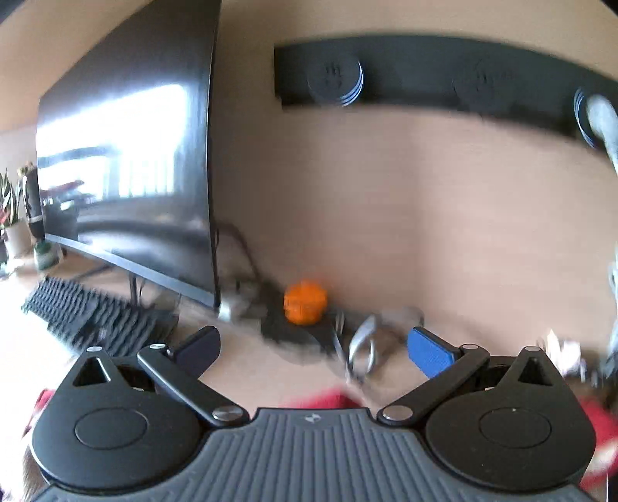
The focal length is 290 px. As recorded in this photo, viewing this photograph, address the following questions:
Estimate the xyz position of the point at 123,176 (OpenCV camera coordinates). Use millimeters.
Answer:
(-246, -109, 304)

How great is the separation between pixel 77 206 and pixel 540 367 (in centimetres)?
61.2

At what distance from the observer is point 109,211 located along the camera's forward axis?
0.343m

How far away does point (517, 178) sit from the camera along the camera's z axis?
0.224m

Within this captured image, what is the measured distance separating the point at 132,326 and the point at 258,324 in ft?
0.580

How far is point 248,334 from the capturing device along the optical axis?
0.375 m

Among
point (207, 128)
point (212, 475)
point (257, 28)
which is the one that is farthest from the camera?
point (257, 28)

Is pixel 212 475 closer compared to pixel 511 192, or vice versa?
pixel 212 475

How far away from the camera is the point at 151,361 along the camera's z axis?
0.072m

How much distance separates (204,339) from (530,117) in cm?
30.6

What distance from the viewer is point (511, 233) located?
248 millimetres

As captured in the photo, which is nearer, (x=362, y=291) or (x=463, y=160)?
(x=463, y=160)

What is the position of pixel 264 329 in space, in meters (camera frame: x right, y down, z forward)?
(-0.064, 0.090, 0.366)

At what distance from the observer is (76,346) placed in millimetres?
291

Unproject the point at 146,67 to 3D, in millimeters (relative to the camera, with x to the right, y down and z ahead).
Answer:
(-194, -225, 239)

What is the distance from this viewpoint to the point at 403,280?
32.5 cm

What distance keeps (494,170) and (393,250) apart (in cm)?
14.3

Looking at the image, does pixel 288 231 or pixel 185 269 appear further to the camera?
pixel 288 231

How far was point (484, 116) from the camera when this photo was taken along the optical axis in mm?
215

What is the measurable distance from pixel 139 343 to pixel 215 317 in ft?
0.420

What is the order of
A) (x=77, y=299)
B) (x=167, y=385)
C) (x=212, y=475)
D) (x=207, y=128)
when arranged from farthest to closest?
1. (x=77, y=299)
2. (x=207, y=128)
3. (x=167, y=385)
4. (x=212, y=475)

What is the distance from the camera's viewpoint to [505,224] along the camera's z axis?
0.813 feet

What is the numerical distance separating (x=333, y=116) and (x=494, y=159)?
0.174m
